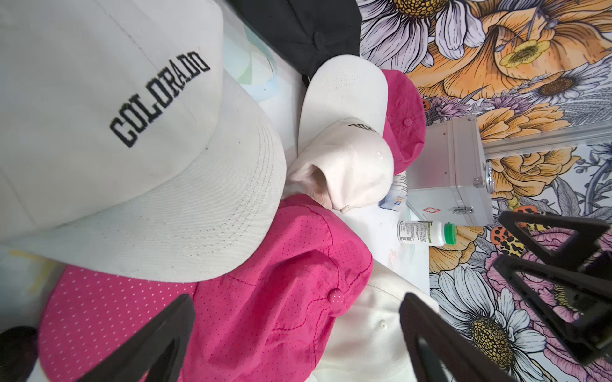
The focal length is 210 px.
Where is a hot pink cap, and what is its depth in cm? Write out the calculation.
Position in the image: (266, 309)
Edge pixels: (55, 288), (364, 288)
Size in the image = 364 - 55 = 309 px
Actual size ≈ 24.1 cm
Depth = focal length * actual size / size in the image = 210 * 24.1 / 309 = 16.4 cm
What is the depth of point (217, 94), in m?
0.18
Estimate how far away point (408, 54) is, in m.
0.45
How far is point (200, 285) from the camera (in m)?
0.15
